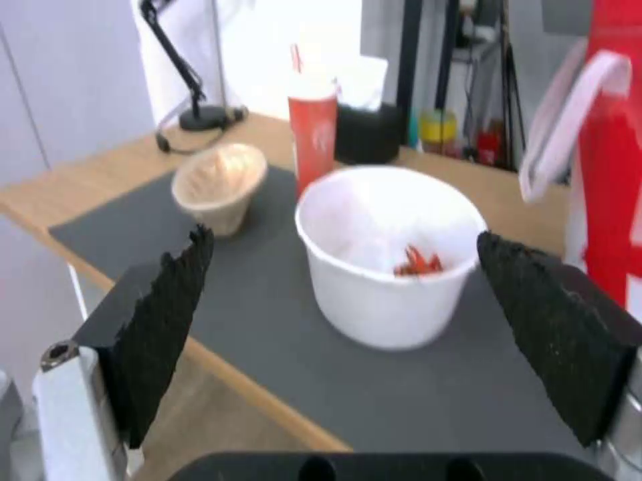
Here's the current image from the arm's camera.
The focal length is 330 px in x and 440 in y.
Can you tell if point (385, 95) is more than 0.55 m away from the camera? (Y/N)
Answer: Y.
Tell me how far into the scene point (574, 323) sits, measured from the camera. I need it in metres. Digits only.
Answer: 0.084
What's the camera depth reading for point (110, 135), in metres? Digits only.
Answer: 1.231
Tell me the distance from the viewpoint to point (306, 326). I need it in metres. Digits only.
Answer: 0.411
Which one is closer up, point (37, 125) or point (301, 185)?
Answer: point (301, 185)
